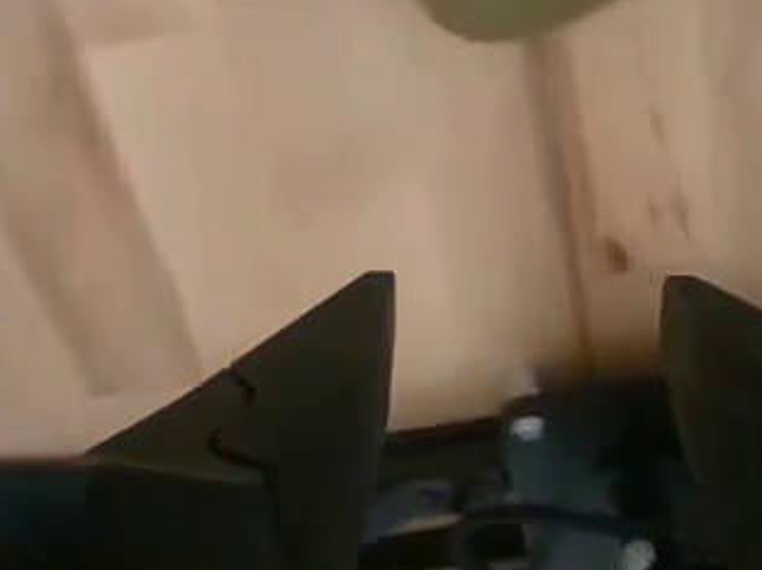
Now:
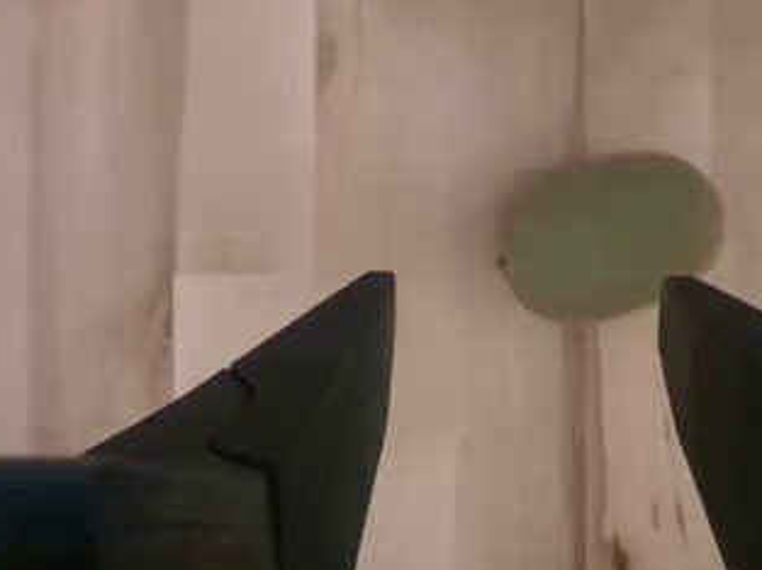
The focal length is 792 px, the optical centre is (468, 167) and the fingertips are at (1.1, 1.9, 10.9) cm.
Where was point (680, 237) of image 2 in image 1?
out of view
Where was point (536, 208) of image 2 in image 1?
out of view
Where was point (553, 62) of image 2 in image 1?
out of view
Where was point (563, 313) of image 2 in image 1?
[507, 32]
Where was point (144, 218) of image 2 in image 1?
out of view
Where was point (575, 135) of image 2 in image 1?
out of view
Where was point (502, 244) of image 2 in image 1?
out of view
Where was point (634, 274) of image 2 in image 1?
out of view
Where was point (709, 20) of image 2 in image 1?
out of view
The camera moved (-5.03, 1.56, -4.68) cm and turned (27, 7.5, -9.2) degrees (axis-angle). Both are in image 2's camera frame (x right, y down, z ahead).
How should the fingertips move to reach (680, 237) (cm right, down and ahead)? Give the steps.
In image 1: out of view, so can't triangulate
Depth by eye ≈ 26.3 cm
Right of the camera = (x - centre x) × depth / focal length = (680 - 468) × 26.3 / 792 = 7.0 cm
Down from the camera = (y - centre y) × depth / focal length = (237 - 167) × 26.3 / 792 = 2.3 cm
From the fingertips = (right, down, depth) - fingertips = (7.0, 2.3, 26.3) - (1.1, 1.9, 10.9) = (5.9, 0.4, 15.4) cm
If I closed now, would that point be between the fingertips? no
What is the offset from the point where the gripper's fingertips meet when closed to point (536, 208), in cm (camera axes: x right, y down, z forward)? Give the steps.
In image 1: out of view, so can't triangulate
Depth by eye ≈ 25.7 cm
Right of the camera = (x - centre x) × depth / focal length = (536 - 468) × 25.7 / 792 = 2.2 cm
Down from the camera = (y - centre y) × depth / focal length = (208 - 167) × 25.7 / 792 = 1.3 cm
From the fingertips = (right, down, depth) - fingertips = (2.2, 1.3, 25.7) - (1.1, 1.9, 10.9) = (1.1, -0.6, 14.8) cm
If I closed now, would that point be between the fingertips? no
